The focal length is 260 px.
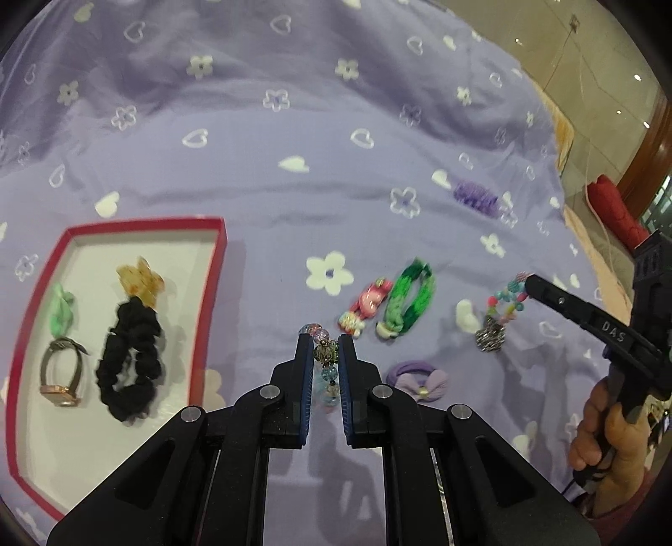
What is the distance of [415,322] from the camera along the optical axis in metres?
0.218

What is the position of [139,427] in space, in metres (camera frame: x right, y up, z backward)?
(-0.131, -0.107, -0.125)

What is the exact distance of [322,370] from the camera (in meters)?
0.126

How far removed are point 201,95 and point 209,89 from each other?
16mm

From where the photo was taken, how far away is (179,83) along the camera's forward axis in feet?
0.872

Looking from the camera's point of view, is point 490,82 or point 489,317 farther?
point 490,82

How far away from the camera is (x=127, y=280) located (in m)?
0.167

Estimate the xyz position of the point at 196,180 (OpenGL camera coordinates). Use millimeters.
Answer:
(-146, 110, -258)

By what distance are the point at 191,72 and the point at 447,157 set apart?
1.541ft

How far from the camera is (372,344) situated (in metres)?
0.200

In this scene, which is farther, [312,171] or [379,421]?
[312,171]

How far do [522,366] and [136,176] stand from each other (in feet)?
1.641

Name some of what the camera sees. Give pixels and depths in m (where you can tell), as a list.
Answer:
- black scrunchie (130, 361)
- lilac flowered bedspread (261, 177): 0.274 m
- shallow red-rimmed box (208, 301): 0.178 m

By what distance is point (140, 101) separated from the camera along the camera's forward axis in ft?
0.824

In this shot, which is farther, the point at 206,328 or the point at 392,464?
the point at 206,328

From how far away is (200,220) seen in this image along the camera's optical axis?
21.1cm

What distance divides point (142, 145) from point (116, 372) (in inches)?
11.73

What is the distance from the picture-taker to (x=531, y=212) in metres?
0.483
